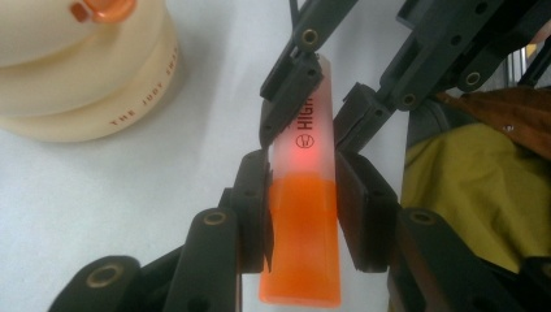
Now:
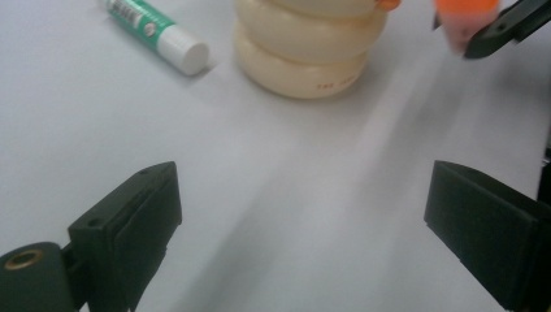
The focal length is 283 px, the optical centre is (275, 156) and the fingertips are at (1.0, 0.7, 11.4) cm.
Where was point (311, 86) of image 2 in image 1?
[104, 126]
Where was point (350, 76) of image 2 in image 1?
[154, 86]
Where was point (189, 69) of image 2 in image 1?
out of view
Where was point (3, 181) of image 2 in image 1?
out of view
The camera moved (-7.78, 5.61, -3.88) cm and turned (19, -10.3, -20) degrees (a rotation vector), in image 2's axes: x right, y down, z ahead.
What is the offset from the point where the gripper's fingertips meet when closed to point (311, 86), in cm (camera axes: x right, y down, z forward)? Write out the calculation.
Match in image 1: (104, 126)
Lens distortion: small
Corrected for the turn = (104, 126) rotated by (-19, 10.3, 20) degrees = (171, 174)
Shift in x = 171 − 311 = -140 px
Pixels from centre = 171 − 275 = -104 px
Depth = (focal length × move right − pixels from centre × move ahead) ÷ shift = (283 × (-7.78) − (-104) × (-3.88)) ÷ (-140) = (-2201.74 − 403.52) ÷ (-140) = -2605.26 ÷ (-140) = 18.6 cm
Right of the camera = (x − centre x) × depth ÷ focal length = (311 − 275) × 18.6 ÷ 283 = 2.4 cm
Down from the camera = (y − centre y) × depth ÷ focal length = (86 − 156) × 18.6 ÷ 283 = -4.6 cm
Offset = (right, down, depth) − fingertips = (2.4, -4.6, 18.6) − (1.0, 0.7, 11.4) = (1.4, -5.3, 7.2) cm
Between the fingers? no
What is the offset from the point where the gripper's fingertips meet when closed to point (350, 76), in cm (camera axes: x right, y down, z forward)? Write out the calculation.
Match in image 1: (154, 86)
Lens distortion: small
Corrected for the turn = (154, 86) rotated by (-19, 10.3, 20) degrees = (226, 156)
Shift in x = 226 − 350 = -124 px
Pixels from centre = 226 − 275 = -49 px
Depth = (focal length × move right − pixels from centre × move ahead) ÷ shift = (283 × (-7.78) − (-49) × (-3.88)) ÷ (-124) = (-2201.74 − 190.12) ÷ (-124) = -2391.86 ÷ (-124) = 19.3 cm
Right of the camera = (x − centre x) × depth ÷ focal length = (350 − 275) × 19.3 ÷ 283 = 5.1 cm
Down from the camera = (y − centre y) × depth ÷ focal length = (76 − 156) × 19.3 ÷ 283 = -5.5 cm
Offset = (right, down, depth) − fingertips = (5.1, -5.5, 19.3) − (1.0, 0.7, 11.4) = (4.1, -6.2, 7.9) cm
Between the fingers? no
